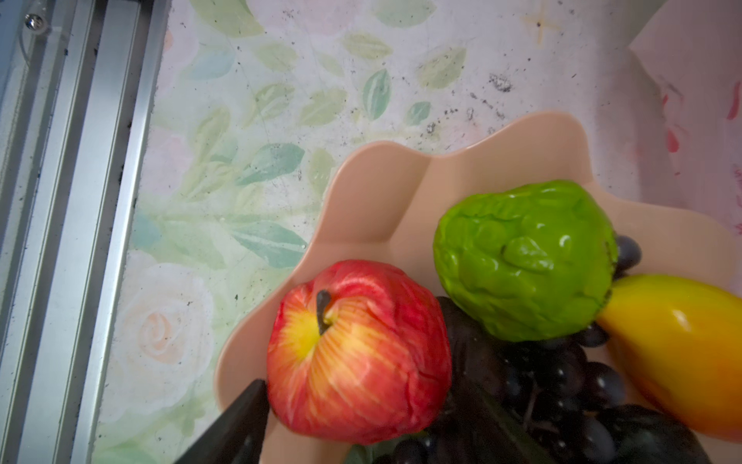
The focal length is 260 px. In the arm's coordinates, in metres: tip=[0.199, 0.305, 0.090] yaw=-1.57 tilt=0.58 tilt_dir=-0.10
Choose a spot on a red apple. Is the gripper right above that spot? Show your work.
Red apple: at (359, 352)
Going straight down, the gripper lands at: (360, 395)
Error right in the image ≈ -0.001 m
Error up in the image ≈ 0.019 m
Image right, in the arm's axes = (cos(yaw), sin(yaw)) = (cos(-1.57), sin(-1.57)) = (0.001, -1.000)
Image up, in the arm's axes = (-sin(yaw), cos(yaw)) = (1.000, 0.001)
Move = error right · image right + error up · image up = -0.001 · (0.001, -1.000) + 0.019 · (1.000, 0.001) = (0.019, 0.001) m
Target = tip + move = (0.199, 0.305) + (0.019, 0.001) = (0.218, 0.306) m
Distance to move = √(0.019² + 0.001²) = 0.019 m
Lined up (within 0.02 m)? 0.019 < 0.02, so yes
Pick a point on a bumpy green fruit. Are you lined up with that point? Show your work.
Bumpy green fruit: at (524, 245)
Going straight down, the gripper lands at: (360, 395)
Error right in the image ≈ 0.062 m
Error up in the image ≈ 0.050 m
Image right, in the arm's axes = (cos(yaw), sin(yaw)) = (cos(-1.57), sin(-1.57)) = (0.001, -1.000)
Image up, in the arm's axes = (-sin(yaw), cos(yaw)) = (1.000, 0.001)
Move = error right · image right + error up · image up = 0.062 · (0.001, -1.000) + 0.050 · (1.000, 0.001) = (0.050, -0.062) m
Target = tip + move = (0.199, 0.305) + (0.050, -0.062) = (0.249, 0.243) m
Distance to move = √(0.050² + (-0.062)²) = 0.080 m
Lined up (within 0.02 m)? 0.080 ≥ 0.02, so no
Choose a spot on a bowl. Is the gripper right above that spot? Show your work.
Bowl: at (395, 187)
Going straight down, the gripper lands at: (360, 395)
Error right in the image ≈ 0.019 m
Error up in the image ≈ 0.080 m
Image right, in the arm's axes = (cos(yaw), sin(yaw)) = (cos(-1.57), sin(-1.57)) = (0.001, -1.000)
Image up, in the arm's axes = (-sin(yaw), cos(yaw)) = (1.000, 0.001)
Move = error right · image right + error up · image up = 0.019 · (0.001, -1.000) + 0.080 · (1.000, 0.001) = (0.080, -0.019) m
Target = tip + move = (0.199, 0.305) + (0.080, -0.019) = (0.279, 0.286) m
Distance to move = √(0.080² + (-0.019)²) = 0.082 m
Lined up (within 0.02 m)? 0.082 ≥ 0.02, so no
